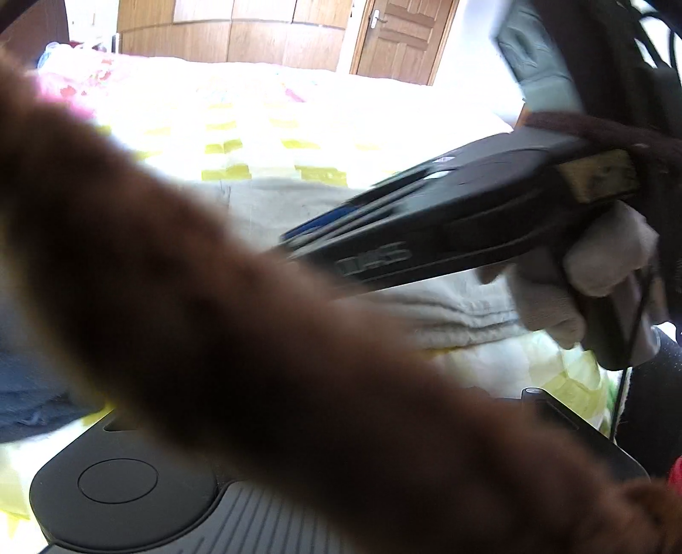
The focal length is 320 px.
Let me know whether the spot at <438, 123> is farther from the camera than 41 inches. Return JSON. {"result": false}
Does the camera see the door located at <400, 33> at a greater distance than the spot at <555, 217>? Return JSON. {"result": true}
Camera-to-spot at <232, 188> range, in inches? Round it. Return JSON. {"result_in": 12}
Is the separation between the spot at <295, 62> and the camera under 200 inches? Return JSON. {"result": true}
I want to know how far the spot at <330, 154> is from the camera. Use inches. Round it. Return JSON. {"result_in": 17}
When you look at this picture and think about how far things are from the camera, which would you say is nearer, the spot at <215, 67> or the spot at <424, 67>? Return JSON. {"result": "spot at <215, 67>"}
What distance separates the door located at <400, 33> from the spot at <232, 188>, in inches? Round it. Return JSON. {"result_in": 124}
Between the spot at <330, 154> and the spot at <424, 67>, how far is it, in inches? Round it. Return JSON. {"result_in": 123}
